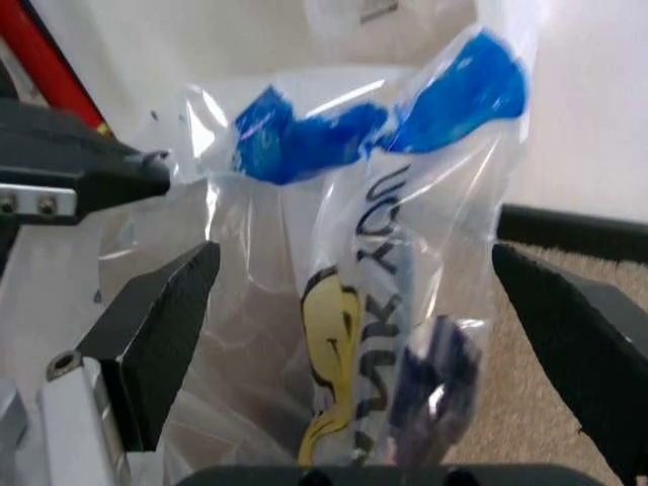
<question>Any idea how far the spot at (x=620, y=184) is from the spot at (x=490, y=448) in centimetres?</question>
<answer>25.8cm</answer>
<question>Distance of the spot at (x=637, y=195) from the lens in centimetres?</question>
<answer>35.1cm</answer>
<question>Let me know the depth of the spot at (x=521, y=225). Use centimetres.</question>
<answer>44.2cm</answer>
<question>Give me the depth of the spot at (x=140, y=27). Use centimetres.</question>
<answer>53.1cm</answer>
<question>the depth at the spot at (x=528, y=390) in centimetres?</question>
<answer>38.4cm</answer>
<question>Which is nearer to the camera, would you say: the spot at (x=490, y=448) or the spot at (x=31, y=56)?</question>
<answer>The spot at (x=490, y=448)</answer>
